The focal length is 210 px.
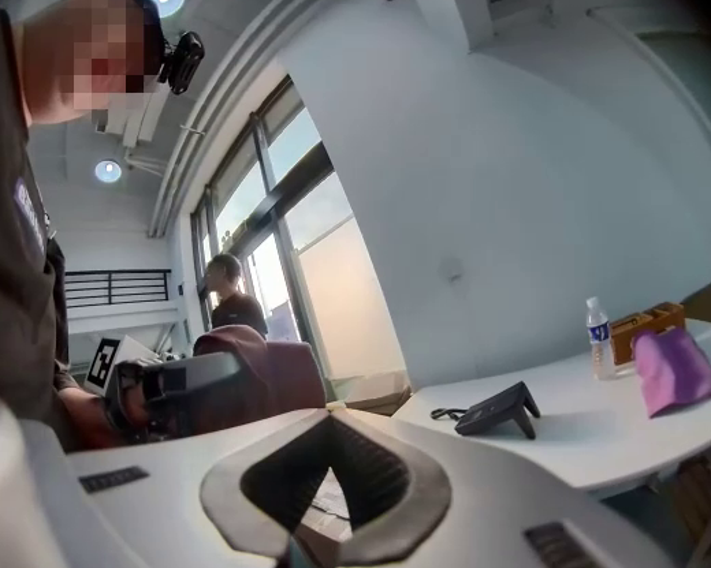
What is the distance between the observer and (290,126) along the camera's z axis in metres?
2.12

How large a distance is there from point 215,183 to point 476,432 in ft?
14.73

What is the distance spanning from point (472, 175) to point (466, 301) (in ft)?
1.93

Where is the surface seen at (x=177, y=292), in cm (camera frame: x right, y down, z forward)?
(-355.4, 9.0, 325.0)

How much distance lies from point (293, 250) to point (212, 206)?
2386 mm

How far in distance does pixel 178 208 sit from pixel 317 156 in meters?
3.69

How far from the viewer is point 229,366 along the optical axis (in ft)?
0.46

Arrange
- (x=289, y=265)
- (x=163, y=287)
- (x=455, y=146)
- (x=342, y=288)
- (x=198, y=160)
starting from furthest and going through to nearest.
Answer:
(x=163, y=287) > (x=198, y=160) > (x=289, y=265) > (x=342, y=288) > (x=455, y=146)

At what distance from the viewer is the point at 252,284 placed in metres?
2.25

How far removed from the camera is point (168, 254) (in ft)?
11.94

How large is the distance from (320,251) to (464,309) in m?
1.24

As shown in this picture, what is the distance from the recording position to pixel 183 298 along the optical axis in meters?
2.97

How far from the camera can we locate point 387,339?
145.9 centimetres

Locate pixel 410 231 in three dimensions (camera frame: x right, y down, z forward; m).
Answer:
(0.280, -0.266, 1.040)

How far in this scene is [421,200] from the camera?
101.3 centimetres

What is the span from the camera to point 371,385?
3.145ft

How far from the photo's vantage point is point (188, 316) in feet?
9.41

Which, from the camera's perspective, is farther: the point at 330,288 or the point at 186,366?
the point at 330,288

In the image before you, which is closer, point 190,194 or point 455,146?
point 455,146

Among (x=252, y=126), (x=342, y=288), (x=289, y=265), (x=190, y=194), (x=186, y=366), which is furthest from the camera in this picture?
(x=190, y=194)

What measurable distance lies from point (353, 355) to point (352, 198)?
3.793ft

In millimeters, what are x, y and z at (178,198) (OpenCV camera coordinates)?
(-3432, -1832, 3138)

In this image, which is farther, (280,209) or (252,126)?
(252,126)
